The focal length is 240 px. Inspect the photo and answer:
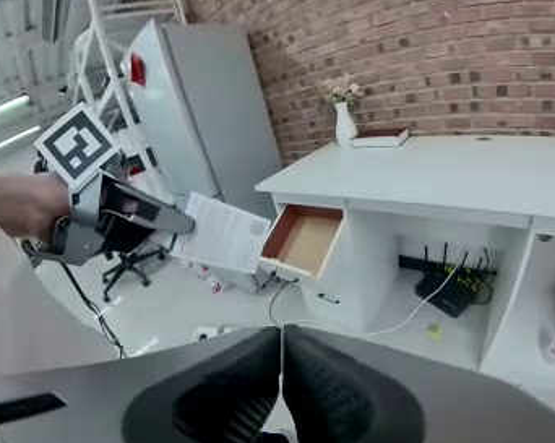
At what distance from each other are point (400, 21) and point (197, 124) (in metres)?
1.042

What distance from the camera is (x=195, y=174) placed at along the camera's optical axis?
4.062ft

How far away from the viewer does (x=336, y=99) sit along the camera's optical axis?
42.63 inches

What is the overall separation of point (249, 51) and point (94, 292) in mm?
2500

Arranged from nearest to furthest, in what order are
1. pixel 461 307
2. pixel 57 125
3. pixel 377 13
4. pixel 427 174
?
pixel 57 125 → pixel 427 174 → pixel 377 13 → pixel 461 307

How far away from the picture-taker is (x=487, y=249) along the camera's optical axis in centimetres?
94.7

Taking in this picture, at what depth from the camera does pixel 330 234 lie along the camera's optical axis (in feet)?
3.174

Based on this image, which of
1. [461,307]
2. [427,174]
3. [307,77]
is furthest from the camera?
[307,77]

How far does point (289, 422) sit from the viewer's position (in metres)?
0.841

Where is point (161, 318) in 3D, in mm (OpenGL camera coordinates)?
(-795, -684, -1574)

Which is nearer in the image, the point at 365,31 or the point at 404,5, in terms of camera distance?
the point at 404,5

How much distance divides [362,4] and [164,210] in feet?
4.076

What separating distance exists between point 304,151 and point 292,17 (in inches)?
31.13

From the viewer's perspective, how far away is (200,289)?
1.769 meters

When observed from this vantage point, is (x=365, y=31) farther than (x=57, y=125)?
Yes

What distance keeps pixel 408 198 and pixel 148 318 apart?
178.3 centimetres

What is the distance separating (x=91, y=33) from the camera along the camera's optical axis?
1129 millimetres

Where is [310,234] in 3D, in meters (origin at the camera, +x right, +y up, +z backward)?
(0.139, -0.055, -1.027)

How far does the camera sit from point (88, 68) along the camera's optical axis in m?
1.680

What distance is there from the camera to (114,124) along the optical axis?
2117 millimetres

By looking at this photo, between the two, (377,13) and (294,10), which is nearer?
(377,13)

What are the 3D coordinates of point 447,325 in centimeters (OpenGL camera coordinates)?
(77.9, -49.3, -98.3)

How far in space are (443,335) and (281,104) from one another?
151.5cm
